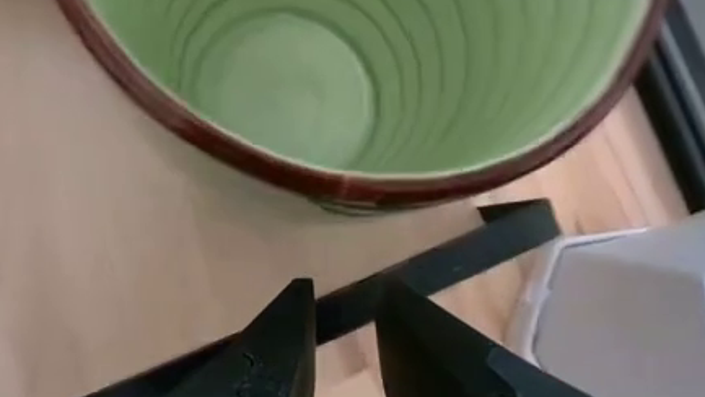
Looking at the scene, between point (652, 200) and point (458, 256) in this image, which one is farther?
point (652, 200)

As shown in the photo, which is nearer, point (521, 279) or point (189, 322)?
point (189, 322)

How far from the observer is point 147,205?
15.8cm

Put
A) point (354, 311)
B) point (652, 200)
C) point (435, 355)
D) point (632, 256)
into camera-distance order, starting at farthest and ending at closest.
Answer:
1. point (652, 200)
2. point (632, 256)
3. point (354, 311)
4. point (435, 355)

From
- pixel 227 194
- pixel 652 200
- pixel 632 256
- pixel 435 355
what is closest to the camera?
pixel 435 355

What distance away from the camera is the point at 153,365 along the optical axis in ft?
0.500

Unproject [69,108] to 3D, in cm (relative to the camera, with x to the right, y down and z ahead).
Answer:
(-8.8, -2.8, 15.6)

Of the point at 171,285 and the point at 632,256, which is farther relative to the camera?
the point at 632,256

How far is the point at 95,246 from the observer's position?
153mm

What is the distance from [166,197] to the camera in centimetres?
16.1

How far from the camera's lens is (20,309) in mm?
144

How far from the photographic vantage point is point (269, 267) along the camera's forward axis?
16.7cm

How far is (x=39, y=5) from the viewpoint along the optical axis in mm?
157

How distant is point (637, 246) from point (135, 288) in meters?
0.235

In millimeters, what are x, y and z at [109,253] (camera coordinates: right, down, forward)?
(-74, 17, 154)

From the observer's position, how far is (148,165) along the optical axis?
0.160 metres

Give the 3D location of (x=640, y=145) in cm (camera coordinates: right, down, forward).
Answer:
(20.2, -3.7, 39.3)

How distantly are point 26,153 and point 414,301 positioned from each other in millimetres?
127

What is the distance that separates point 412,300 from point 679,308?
6.92 inches

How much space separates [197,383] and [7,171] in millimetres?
125

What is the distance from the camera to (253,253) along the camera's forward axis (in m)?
0.166

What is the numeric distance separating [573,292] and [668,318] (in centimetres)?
6.7

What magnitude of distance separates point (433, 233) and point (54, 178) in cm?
12.5
